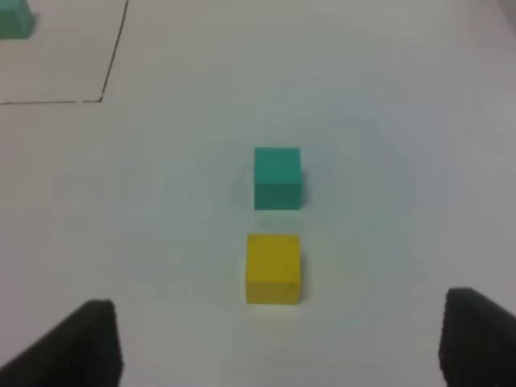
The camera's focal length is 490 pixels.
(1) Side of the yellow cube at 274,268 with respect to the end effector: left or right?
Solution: Right
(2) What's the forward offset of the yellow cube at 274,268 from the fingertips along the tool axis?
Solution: About 21.1 cm
